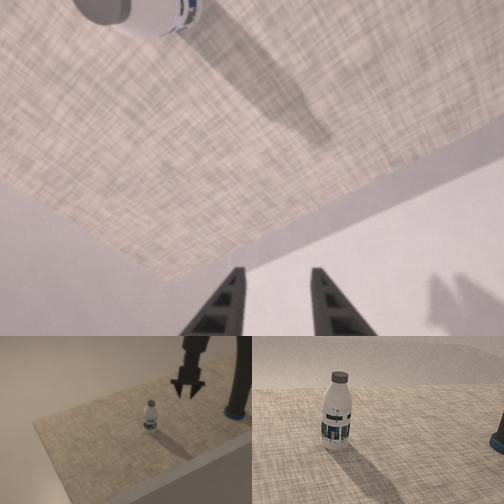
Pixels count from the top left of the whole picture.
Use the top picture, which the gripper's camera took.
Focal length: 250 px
The left/right gap between the gripper fingers and the bottle at (x=141, y=14) measures 96 mm to the left.
Depth-wise, along the approach, the bottle at (x=141, y=14) lies in front of the fingers by 136 mm.
